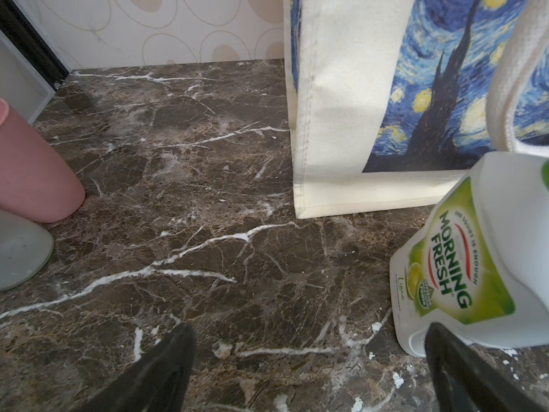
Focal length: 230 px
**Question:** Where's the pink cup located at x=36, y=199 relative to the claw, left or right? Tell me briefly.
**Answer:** Looks like left.

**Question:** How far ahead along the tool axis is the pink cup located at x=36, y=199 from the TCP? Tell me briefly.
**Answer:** 14.5 cm ahead.

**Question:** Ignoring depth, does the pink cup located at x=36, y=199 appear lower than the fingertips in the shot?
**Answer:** No.

